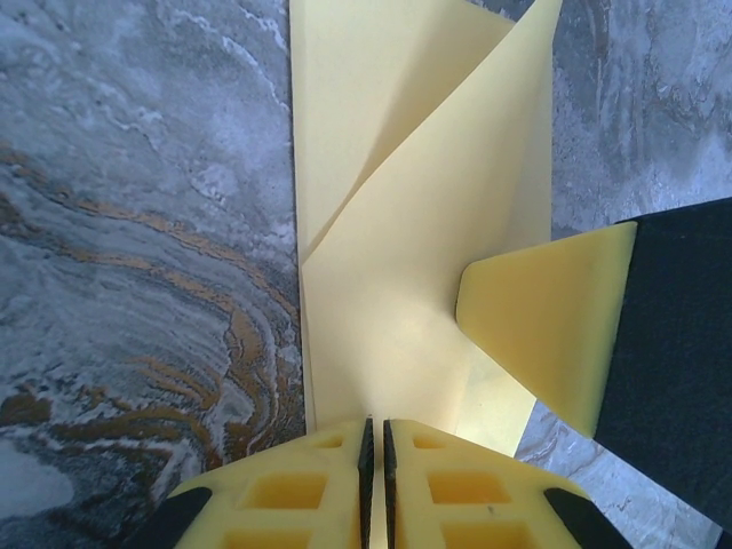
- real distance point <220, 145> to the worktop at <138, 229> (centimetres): 1.9
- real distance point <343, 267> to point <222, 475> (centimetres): 4.2
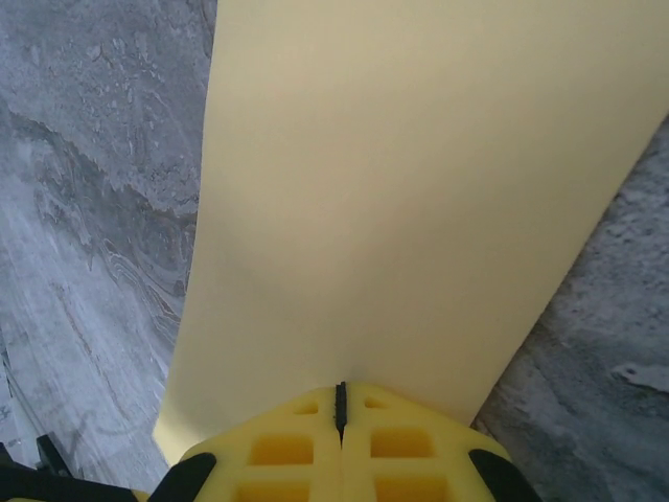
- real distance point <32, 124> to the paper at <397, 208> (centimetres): 26.3
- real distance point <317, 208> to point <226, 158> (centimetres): 3.7
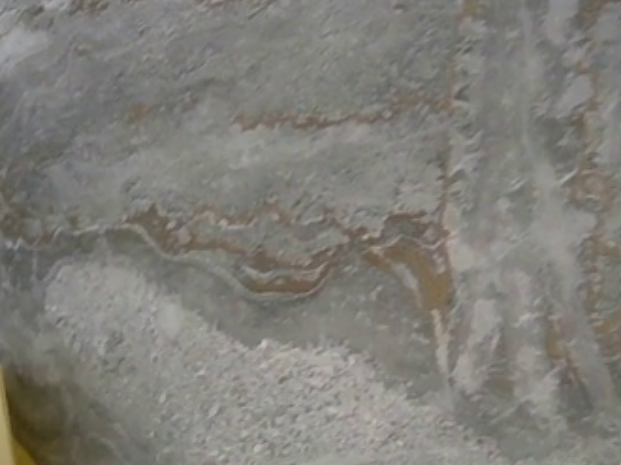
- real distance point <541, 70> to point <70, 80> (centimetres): 17.9
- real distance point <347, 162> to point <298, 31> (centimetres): 4.6
